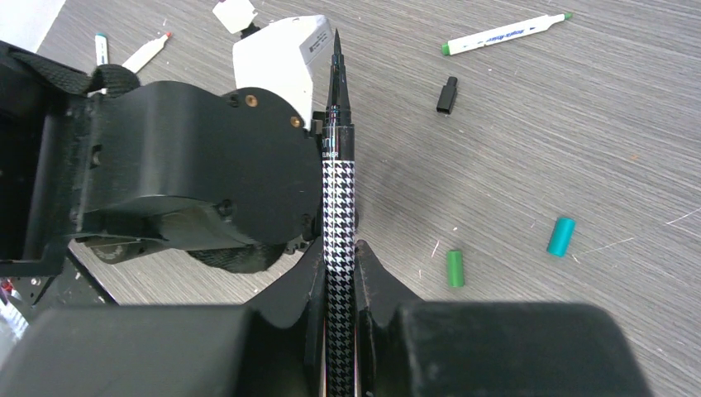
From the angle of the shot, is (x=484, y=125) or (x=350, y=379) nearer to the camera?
(x=350, y=379)

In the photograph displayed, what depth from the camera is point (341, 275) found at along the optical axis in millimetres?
105

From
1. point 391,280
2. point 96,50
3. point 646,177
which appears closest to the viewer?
point 391,280

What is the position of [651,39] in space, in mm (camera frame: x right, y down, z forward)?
(252, -135, 292)

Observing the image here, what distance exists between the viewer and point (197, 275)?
1.325 feet

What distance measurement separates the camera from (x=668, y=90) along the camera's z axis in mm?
282

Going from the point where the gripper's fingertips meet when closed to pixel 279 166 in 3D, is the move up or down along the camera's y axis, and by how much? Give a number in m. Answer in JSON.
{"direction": "up", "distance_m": 0.031}

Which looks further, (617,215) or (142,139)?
(617,215)

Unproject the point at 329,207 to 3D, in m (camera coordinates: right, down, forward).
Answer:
(-0.005, 0.001, 0.105)

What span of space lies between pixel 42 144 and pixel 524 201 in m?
0.317

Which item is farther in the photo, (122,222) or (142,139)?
(122,222)

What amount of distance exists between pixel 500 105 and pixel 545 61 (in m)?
0.054

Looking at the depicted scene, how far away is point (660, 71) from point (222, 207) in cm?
35.6

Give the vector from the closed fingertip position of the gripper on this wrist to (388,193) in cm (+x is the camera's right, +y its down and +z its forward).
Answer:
(4.4, -2.7, 19.6)

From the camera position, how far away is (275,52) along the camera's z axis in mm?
214

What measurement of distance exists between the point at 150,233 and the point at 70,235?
25mm

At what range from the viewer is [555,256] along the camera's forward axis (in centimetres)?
28.9

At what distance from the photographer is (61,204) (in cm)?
12.8

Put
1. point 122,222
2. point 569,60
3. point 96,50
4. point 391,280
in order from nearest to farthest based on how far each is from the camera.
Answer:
1. point 391,280
2. point 122,222
3. point 569,60
4. point 96,50

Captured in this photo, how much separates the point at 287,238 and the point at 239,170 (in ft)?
0.097

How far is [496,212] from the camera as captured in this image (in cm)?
30.9

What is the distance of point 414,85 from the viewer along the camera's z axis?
0.355 m

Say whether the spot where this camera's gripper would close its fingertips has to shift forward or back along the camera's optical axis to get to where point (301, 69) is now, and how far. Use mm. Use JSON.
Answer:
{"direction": "forward", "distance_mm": 61}

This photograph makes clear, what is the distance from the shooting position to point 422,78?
1.159 feet

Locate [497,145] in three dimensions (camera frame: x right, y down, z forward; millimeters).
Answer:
(135, -51, 319)

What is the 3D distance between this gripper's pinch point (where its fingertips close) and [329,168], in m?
0.054

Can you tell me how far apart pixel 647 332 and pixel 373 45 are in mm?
347
